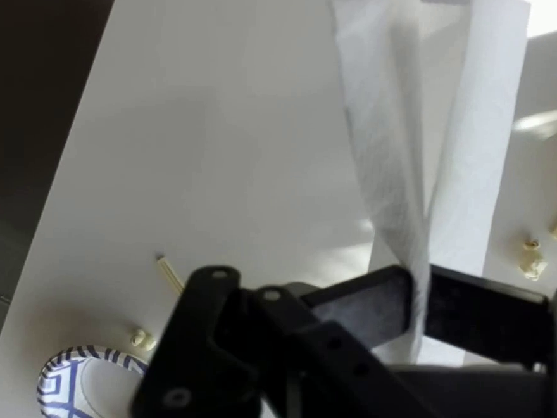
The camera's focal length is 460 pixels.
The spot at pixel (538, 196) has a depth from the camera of 31 cm.
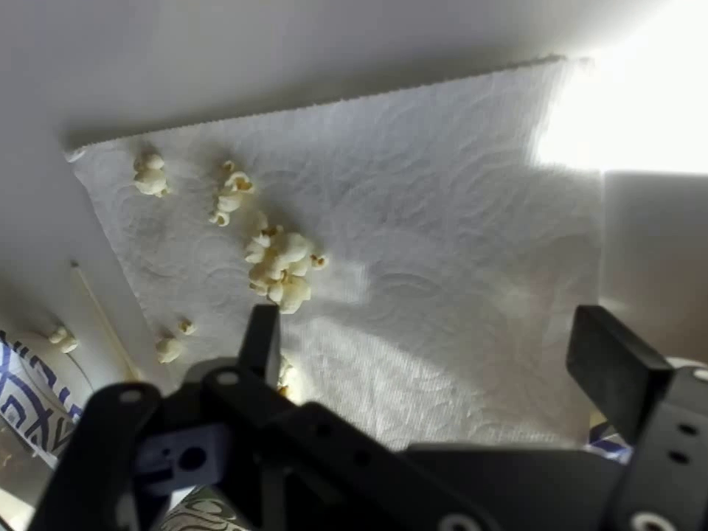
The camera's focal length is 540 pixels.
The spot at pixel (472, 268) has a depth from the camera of 22 cm.
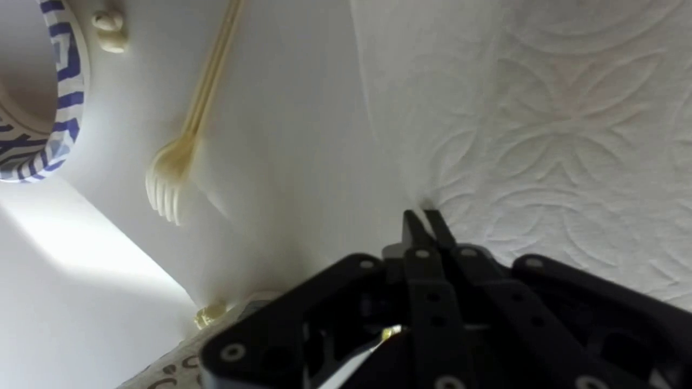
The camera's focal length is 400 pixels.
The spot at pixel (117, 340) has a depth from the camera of 31 cm.
